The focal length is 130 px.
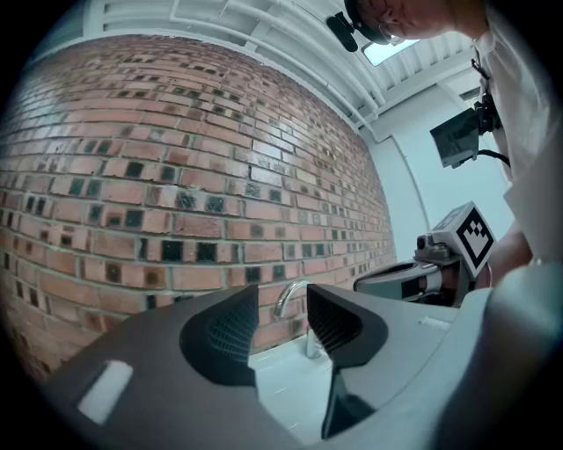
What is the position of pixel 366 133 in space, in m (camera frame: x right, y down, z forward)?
(1.138, -1.222, 1.441)

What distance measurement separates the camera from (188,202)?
28.0 cm

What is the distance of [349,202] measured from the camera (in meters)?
0.714

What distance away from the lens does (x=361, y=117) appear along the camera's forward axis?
45.66 inches

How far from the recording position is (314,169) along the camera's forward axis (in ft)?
1.934

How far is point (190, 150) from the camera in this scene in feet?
0.978

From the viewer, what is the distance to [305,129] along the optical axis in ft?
2.112

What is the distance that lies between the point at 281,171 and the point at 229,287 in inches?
16.00

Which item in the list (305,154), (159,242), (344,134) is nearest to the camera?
(159,242)

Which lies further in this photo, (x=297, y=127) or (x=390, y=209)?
(x=390, y=209)

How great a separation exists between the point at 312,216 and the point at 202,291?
0.431 metres

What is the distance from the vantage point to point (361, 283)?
0.471ft

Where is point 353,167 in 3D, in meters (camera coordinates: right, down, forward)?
(0.526, -0.413, 0.891)

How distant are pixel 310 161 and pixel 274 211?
343mm

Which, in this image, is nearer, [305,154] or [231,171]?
[231,171]

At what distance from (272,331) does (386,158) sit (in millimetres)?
1891

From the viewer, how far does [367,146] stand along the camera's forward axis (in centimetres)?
143.3

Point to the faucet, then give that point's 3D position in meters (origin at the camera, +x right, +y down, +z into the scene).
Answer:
(288,292), at (0.013, 0.159, 0.280)
